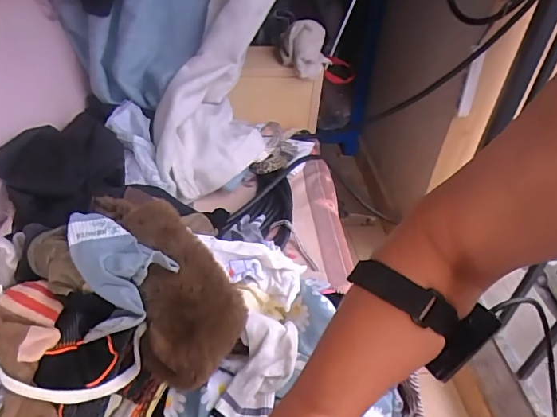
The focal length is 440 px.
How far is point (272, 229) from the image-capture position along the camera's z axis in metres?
1.035

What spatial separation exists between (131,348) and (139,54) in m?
0.872

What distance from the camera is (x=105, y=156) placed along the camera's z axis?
0.900m

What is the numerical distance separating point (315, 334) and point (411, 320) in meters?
0.295

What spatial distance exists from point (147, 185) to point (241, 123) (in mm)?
374

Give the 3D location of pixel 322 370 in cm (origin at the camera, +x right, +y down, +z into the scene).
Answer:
(3.2, 11.9, 33.0)

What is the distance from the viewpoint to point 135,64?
116.7 centimetres

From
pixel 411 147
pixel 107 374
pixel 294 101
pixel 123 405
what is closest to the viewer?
pixel 107 374

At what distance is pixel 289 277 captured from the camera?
25.21 inches

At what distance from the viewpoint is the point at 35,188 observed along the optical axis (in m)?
0.723

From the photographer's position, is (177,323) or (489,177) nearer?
(489,177)

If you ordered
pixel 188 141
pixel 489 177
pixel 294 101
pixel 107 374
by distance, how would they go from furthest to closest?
pixel 294 101
pixel 188 141
pixel 107 374
pixel 489 177

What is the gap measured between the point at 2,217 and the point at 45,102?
353 millimetres

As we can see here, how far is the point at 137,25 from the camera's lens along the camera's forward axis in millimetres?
1114

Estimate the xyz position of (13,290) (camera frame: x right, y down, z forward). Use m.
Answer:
(-0.302, 0.094, 0.484)

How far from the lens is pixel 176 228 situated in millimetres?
568

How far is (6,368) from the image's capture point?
1.398 ft

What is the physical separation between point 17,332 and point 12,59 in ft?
2.240

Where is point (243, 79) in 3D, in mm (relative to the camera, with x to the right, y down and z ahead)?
(-102, -373, 1283)

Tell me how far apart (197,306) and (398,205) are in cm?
141.6

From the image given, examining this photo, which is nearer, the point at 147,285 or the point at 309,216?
the point at 147,285

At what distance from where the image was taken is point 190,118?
1.060 meters
